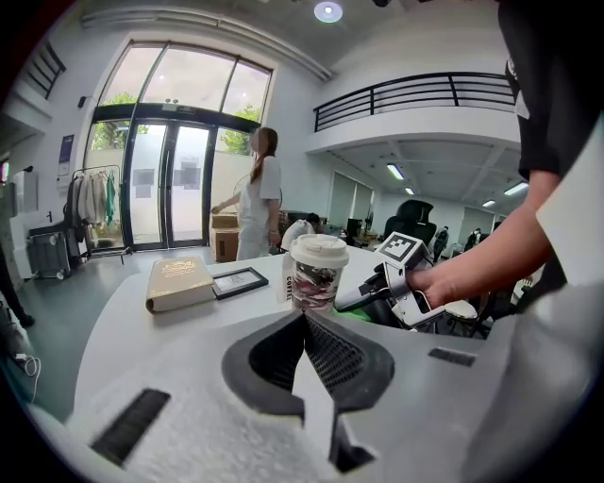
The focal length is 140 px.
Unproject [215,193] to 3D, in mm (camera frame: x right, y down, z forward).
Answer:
(-1726, -921, 2514)

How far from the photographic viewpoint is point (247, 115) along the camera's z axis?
2.39 m

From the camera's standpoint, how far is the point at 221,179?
2.52 metres

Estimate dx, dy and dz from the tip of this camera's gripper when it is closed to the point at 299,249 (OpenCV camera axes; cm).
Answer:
(-1.2, -4.0, 8.8)

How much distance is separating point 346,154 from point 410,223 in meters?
3.53

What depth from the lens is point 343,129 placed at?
8.158ft

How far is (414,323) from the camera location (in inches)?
5.68

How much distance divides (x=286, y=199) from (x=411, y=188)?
15.650ft

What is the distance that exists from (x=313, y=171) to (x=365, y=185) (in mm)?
2947

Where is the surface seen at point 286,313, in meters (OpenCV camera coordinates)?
(-0.011, 0.054, 0.096)

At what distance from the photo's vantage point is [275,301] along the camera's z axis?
1.114ft

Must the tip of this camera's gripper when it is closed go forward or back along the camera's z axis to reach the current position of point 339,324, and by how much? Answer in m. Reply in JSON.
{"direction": "back", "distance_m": 0.029}

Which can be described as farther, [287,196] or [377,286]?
[287,196]

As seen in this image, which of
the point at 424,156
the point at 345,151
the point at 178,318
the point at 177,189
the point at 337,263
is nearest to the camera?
the point at 337,263

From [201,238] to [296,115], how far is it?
3.54m

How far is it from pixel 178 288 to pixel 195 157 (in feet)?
9.83

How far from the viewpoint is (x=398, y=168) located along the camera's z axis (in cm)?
336.6

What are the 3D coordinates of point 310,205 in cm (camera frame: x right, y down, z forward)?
(21.1, -93.7, 375.7)

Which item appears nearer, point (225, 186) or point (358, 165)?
point (225, 186)

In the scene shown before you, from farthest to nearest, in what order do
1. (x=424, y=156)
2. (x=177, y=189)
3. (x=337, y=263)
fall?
(x=424, y=156)
(x=177, y=189)
(x=337, y=263)

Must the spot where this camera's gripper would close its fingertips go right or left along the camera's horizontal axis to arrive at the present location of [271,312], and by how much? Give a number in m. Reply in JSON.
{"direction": "left", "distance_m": 0.078}

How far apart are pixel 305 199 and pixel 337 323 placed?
3.69m

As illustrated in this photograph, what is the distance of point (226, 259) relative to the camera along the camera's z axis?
7.170 ft

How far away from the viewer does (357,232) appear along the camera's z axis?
488.8 cm

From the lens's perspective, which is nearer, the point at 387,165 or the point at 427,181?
the point at 387,165

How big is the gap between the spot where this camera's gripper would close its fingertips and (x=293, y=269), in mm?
108

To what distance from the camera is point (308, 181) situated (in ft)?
11.56
